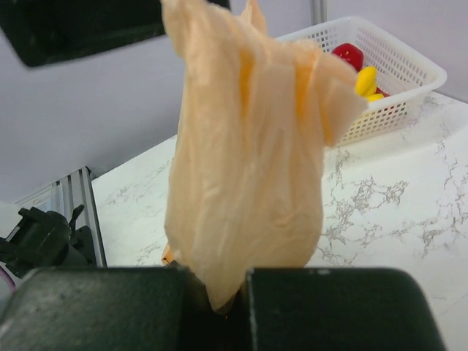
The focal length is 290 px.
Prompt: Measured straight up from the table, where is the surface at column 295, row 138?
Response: 0.33 meters

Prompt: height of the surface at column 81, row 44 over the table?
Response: 0.35 meters

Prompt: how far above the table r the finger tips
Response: 0.27 meters

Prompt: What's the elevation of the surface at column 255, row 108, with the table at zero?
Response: 0.35 meters

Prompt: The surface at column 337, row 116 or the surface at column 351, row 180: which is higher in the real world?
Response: the surface at column 337, row 116

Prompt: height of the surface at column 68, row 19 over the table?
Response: 0.36 meters

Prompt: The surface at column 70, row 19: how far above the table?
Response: 0.36 meters

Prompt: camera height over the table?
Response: 0.39 meters

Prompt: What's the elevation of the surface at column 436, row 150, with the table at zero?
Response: 0.00 meters

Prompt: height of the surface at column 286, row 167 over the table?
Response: 0.33 meters

